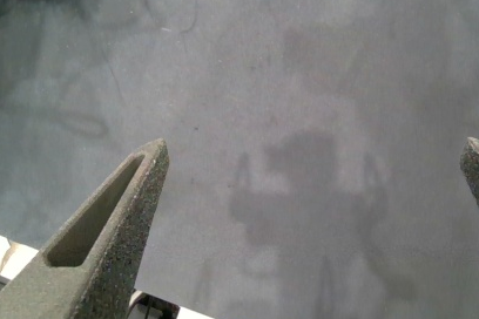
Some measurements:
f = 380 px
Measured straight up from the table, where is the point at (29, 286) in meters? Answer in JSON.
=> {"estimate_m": 0.261}
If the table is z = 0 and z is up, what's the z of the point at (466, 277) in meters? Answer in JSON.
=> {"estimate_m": 0.000}
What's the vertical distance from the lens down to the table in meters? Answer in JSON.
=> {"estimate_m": 0.327}
